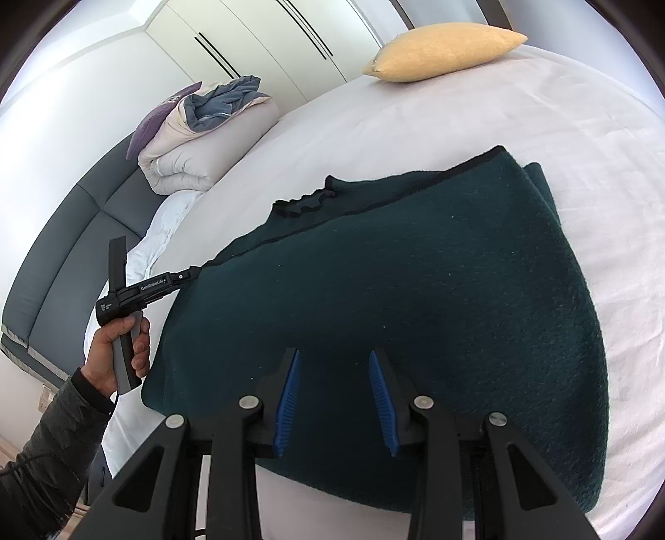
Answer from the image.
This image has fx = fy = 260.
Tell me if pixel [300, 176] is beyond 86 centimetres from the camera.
No.
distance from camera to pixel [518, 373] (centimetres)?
Roughly 9.5 centimetres.
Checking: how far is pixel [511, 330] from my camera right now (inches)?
Roughly 4.2 inches.
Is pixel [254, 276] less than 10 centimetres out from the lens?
No.
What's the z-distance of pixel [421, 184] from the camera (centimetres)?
Roughly 20.4 centimetres.
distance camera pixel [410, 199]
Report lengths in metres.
Roughly 0.200 metres.
